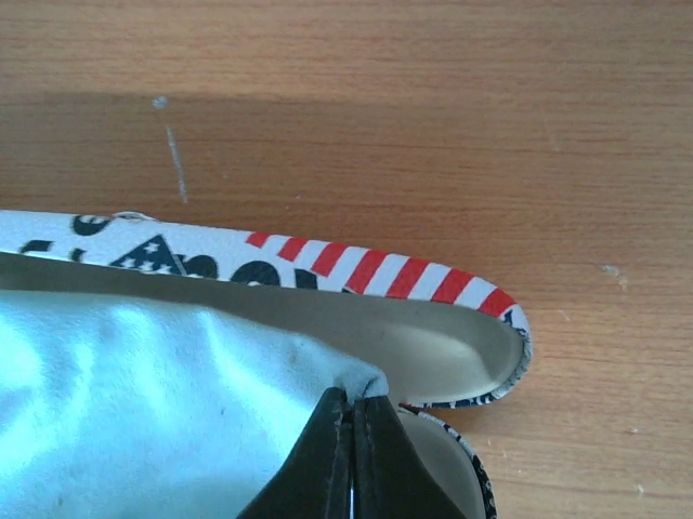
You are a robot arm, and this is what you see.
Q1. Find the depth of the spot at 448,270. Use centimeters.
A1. 8.0cm.

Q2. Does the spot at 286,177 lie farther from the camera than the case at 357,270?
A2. yes

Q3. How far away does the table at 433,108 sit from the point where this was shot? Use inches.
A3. 4.6in.

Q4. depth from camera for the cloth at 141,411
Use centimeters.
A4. Around 11.7cm.

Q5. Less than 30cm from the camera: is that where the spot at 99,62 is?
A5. yes

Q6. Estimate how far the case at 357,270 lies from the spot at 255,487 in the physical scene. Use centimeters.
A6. Estimated: 7.6cm.

